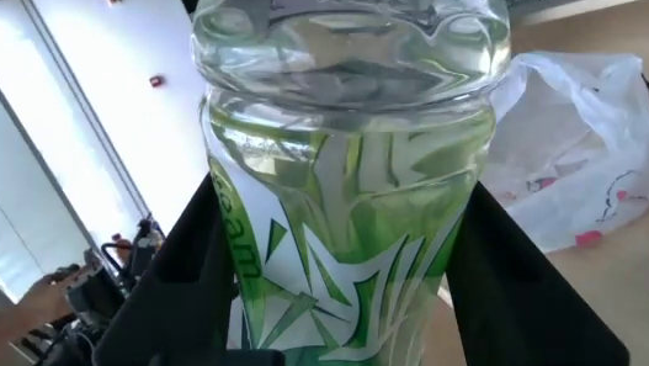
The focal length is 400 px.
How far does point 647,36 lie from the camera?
60.4cm

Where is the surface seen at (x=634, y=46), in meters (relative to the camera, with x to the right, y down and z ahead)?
(0.478, -0.211, 0.631)

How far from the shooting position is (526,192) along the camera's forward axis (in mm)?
475

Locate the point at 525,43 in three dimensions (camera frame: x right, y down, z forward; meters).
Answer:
(0.396, -0.275, 0.800)

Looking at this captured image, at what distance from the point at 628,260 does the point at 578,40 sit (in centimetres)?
52.6

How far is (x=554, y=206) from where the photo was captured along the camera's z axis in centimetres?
36.3

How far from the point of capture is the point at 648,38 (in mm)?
607

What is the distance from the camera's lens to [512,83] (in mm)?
546

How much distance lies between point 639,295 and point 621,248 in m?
0.059

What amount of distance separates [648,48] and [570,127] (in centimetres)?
23.8

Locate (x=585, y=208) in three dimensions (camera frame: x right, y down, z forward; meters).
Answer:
(0.227, 0.022, 0.357)

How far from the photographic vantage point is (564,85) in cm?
45.1

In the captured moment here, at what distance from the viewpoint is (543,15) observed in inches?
26.21

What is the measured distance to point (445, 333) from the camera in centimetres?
35.4

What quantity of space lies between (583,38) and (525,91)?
10.60 inches

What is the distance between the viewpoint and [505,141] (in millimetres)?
571
